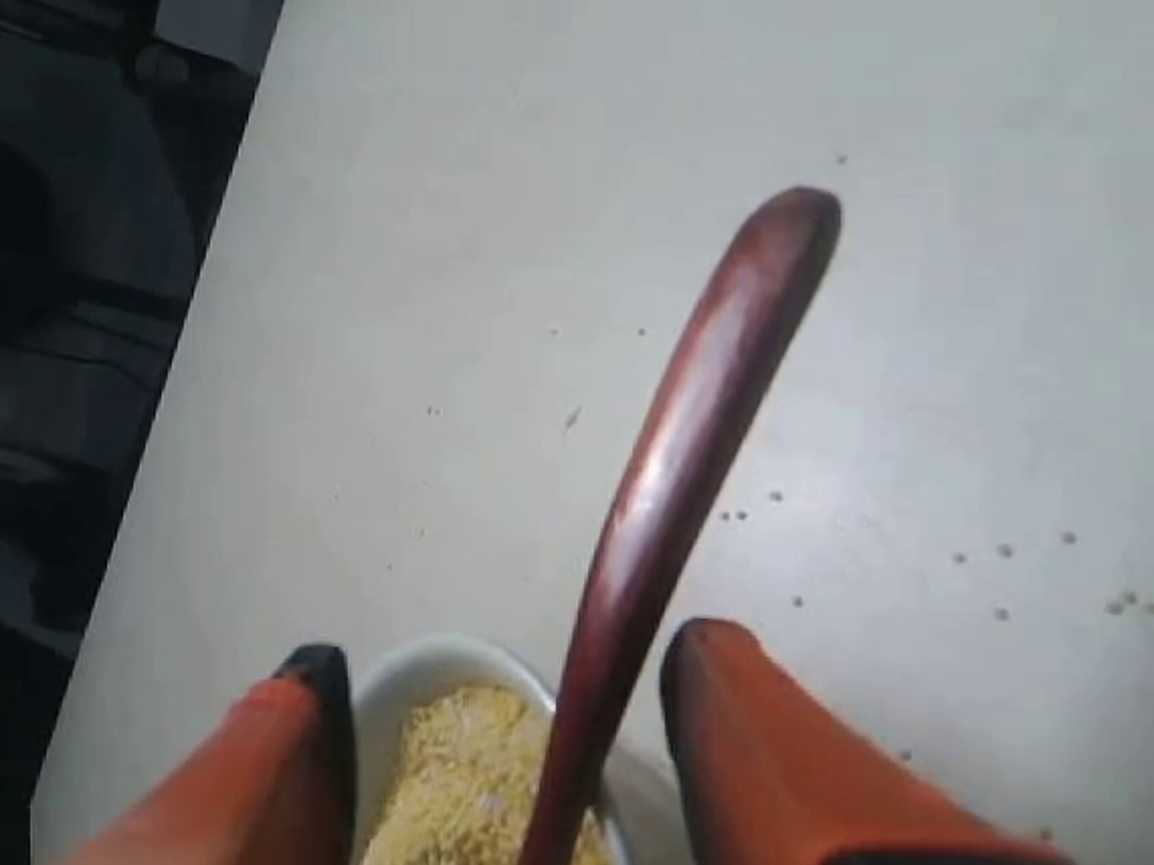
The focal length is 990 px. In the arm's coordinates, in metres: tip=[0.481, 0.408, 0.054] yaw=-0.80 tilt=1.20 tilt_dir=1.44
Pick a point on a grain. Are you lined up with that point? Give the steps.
Grain: at (437, 859)
Where the gripper would land if it went straight down: (903, 778)
Offset right in the picture ≈ -0.063 m
Offset up in the picture ≈ -0.010 m
Picture right, in the arm's axes = (cos(yaw), sin(yaw)) = (cos(-0.80), sin(-0.80)) = (0.697, -0.717)
Picture up, in the arm's axes = (-sin(yaw), cos(yaw)) = (0.717, 0.697)
Move = offset right * picture right + offset up * picture up = -0.063 * (0.697, -0.717) + (-0.010) * (0.717, 0.697) = (-0.051, 0.038) m
New position = tip + move = (0.481, 0.408) + (-0.051, 0.038) = (0.430, 0.446) m
Length of the move = sqrt((-0.051)^2 + 0.038^2) = 0.064 m
Lined up (within 0.02 m)? 0.064 >= 0.02, so no
